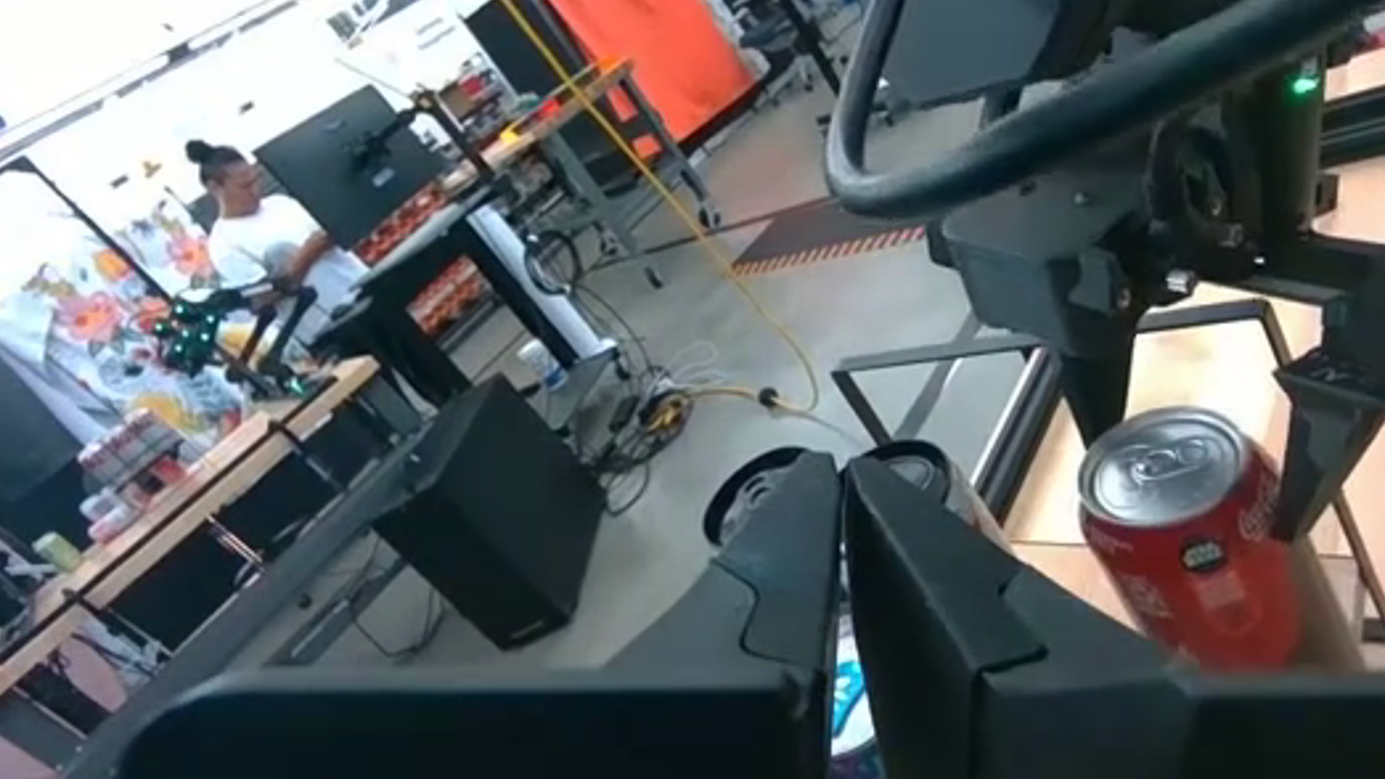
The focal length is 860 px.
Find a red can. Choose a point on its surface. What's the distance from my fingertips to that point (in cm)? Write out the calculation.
Where the fingertips would meet: at (842, 492), depth ≈ 11.0 cm
Red can: at (1200, 531), depth ≈ 26.3 cm
Forward = object depth − fingertip depth = 26.3 − 11.0 = 15.3 cm
Right of the fingertips ≈ 12.5 cm
Down from the fingertips ≈ 3.9 cm
Straight-line distance = √(forward² + right² + down²) = √(15.3² + 12.5² + 3.9²) = 20.1 cm
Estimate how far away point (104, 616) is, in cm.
244.1
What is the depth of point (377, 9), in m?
4.768
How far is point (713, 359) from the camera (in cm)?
333.1
